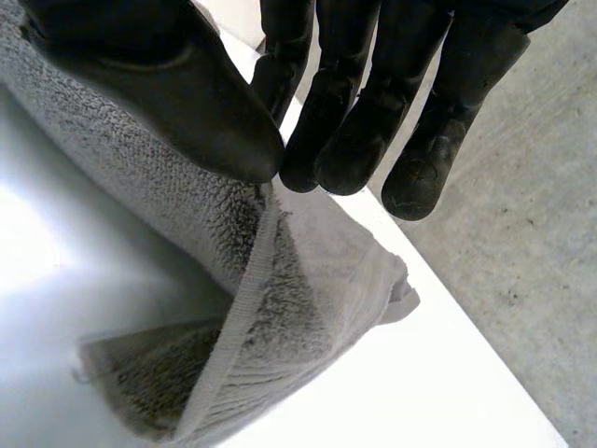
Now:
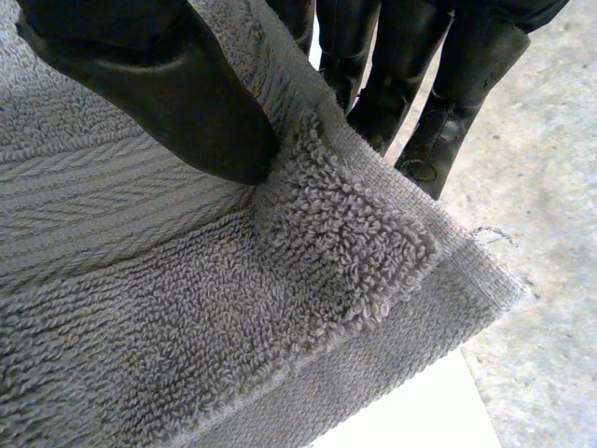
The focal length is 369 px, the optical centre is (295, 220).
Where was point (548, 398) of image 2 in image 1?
out of view
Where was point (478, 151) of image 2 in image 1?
[554, 300]
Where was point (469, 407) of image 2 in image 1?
out of view
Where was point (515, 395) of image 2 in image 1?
out of view
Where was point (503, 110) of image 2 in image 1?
[563, 266]
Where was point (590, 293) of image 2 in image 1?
out of view
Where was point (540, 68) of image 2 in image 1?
[582, 233]
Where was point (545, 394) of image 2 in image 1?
out of view
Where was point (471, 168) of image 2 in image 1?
[553, 314]
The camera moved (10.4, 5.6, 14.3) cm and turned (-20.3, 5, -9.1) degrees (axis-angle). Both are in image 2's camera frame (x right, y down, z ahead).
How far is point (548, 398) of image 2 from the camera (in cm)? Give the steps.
In image 1: out of view, so can't triangulate
Depth ≈ 44.0 cm
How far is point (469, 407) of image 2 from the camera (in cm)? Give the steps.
In image 1: out of view, so can't triangulate
Depth ≈ 46.7 cm
